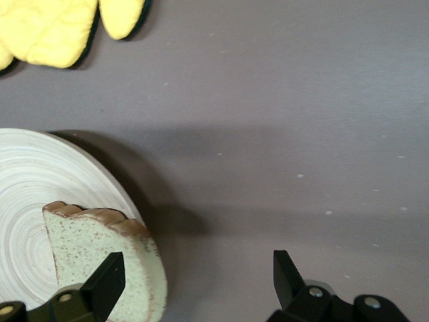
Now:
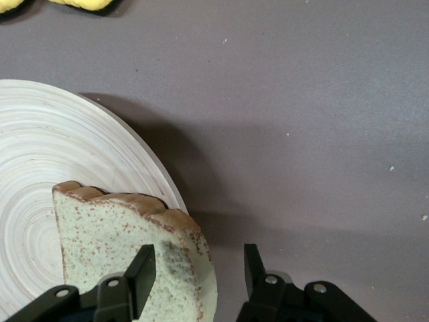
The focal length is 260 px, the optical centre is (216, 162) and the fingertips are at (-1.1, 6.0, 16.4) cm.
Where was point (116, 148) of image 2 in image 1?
[87, 175]
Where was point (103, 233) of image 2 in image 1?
[81, 240]
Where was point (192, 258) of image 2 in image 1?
[142, 255]
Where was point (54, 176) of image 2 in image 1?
[44, 198]
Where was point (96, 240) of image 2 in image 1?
[77, 246]
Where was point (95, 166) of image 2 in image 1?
[74, 188]
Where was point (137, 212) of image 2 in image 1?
[102, 223]
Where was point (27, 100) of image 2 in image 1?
[17, 142]
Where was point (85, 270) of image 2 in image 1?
[72, 271]
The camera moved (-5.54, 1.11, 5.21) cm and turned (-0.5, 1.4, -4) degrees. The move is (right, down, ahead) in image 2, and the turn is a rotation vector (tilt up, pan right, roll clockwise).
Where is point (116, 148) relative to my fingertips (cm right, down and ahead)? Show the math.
Same point in image 1: (87, 175)
Lens distortion: small
Without the rotation = (87, 175) rotated by (0.5, -1.4, 4) degrees = (78, 164)
Parallax in x = 78 - 116 = -38 px
Pixels from centre = 78 - 216 = -138 px
Depth = (focal length * move right - pixels from centre * move ahead) / parallax = (260 * (-5.54) - (-138) * 5.21) / (-38) = (-1440.4 - (-718.98)) / (-38) = -721.42 / (-38) = 19.0 cm
Right of the camera = (x - centre x) * depth / focal length = (116 - 216) * 19.0 / 260 = -7.3 cm
Down from the camera = (y - centre y) * depth / focal length = (148 - 162) * 19.0 / 260 = -1.0 cm
Offset = (right, down, depth) - fingertips = (-7.3, -1.0, 19.0) - (-1.1, 6.0, 16.4) = (-6.2, -7.0, 2.6) cm
Between the fingers? no
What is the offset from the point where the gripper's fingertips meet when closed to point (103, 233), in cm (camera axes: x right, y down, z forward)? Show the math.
Same point in image 1: (81, 240)
Lens distortion: small
Without the rotation = (81, 240) rotated by (0.5, -1.4, 4) degrees = (68, 229)
Parallax in x = 68 - 103 = -35 px
Pixels from centre = 68 - 216 = -148 px
Depth = (focal length * move right - pixels from centre * move ahead) / parallax = (260 * (-5.54) - (-148) * 5.21) / (-35) = (-1440.4 - (-771.08)) / (-35) = -669.32 / (-35) = 19.1 cm
Right of the camera = (x - centre x) * depth / focal length = (103 - 216) * 19.1 / 260 = -8.3 cm
Down from the camera = (y - centre y) * depth / focal length = (233 - 162) * 19.1 / 260 = 5.2 cm
Offset = (right, down, depth) - fingertips = (-8.3, 5.2, 19.1) - (-1.1, 6.0, 16.4) = (-7.2, -0.8, 2.7) cm
Between the fingers? no
